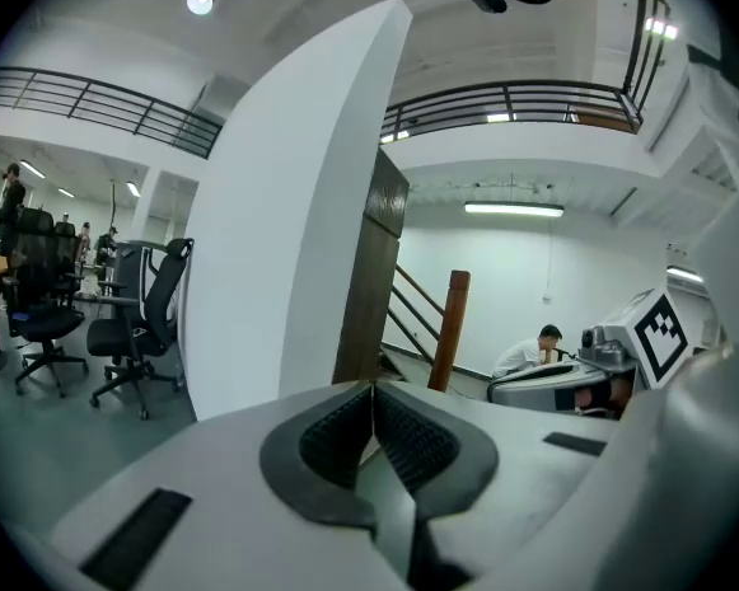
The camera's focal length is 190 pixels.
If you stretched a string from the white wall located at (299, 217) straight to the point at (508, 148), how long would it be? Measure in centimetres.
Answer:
202.1 cm
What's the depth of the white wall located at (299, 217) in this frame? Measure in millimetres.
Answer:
239 mm
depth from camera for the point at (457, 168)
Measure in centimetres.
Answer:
157.2 cm
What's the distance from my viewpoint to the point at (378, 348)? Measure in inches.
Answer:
16.4 in
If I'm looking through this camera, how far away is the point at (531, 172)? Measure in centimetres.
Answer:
125.7 cm
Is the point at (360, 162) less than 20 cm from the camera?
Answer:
no
